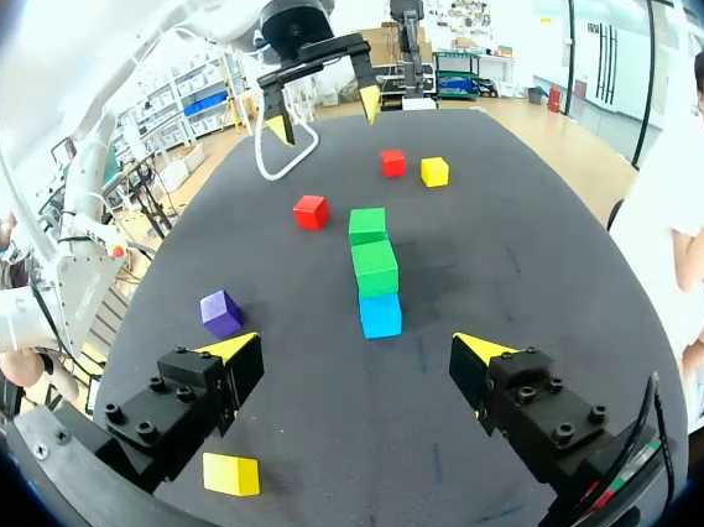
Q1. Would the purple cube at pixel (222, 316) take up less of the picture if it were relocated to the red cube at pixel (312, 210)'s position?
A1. Yes.

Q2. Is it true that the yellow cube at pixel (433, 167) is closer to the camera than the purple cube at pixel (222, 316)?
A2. No.

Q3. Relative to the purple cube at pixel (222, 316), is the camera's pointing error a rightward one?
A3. Yes.

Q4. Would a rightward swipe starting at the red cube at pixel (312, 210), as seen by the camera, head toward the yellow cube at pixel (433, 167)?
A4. Yes.

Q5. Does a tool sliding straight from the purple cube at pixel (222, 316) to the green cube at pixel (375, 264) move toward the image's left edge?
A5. No.

